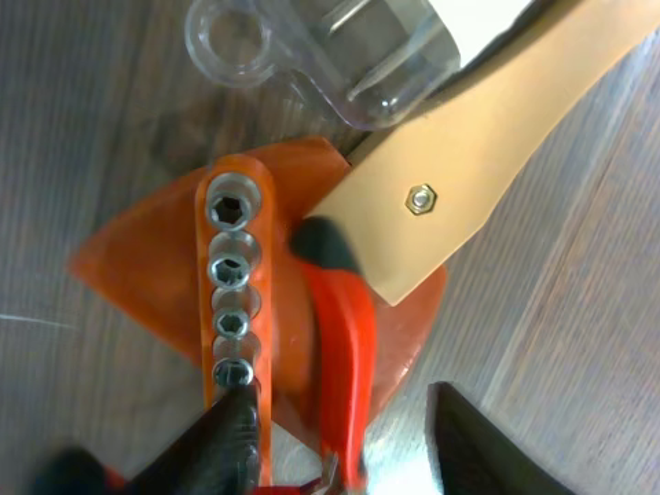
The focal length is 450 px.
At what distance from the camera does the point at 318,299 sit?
0.106m

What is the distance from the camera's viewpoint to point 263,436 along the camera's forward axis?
0.107 metres

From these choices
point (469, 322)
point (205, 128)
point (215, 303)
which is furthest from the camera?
point (469, 322)

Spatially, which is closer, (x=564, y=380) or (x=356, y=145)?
(x=356, y=145)

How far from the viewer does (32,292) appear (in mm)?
125

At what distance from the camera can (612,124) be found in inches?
5.00

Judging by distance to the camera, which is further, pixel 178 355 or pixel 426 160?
pixel 178 355

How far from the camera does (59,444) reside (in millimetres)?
139

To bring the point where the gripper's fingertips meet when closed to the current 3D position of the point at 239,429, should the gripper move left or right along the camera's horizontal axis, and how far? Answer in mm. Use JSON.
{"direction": "left", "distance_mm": 19}

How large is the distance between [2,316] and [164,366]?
45 mm

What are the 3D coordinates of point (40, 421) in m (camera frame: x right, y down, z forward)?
(-0.087, 0.052, 0.136)

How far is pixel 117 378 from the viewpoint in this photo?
0.134m

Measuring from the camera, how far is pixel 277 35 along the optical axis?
108 mm

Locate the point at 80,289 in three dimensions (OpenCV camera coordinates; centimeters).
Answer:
(-6.9, 1.2, 12.5)

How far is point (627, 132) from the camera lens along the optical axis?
0.128 meters

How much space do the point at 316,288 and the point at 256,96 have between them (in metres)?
0.052

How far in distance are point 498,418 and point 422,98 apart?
114 millimetres

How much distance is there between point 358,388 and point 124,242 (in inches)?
2.60

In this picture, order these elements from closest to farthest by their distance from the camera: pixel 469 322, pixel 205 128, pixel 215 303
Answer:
1. pixel 215 303
2. pixel 205 128
3. pixel 469 322

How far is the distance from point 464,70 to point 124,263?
0.298ft

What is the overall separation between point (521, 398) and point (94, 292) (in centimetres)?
14.0

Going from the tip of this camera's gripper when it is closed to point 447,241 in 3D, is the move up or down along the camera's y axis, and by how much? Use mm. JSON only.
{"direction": "up", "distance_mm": 35}

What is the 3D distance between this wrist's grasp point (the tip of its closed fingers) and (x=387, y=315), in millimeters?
27

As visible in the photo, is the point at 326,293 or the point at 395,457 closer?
the point at 326,293

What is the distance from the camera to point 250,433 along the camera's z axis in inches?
3.65

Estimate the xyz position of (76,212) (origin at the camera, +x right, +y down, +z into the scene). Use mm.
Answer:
(-67, -9, 120)

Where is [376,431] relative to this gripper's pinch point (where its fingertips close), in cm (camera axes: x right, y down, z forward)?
(1.3, 2.7, 5.3)
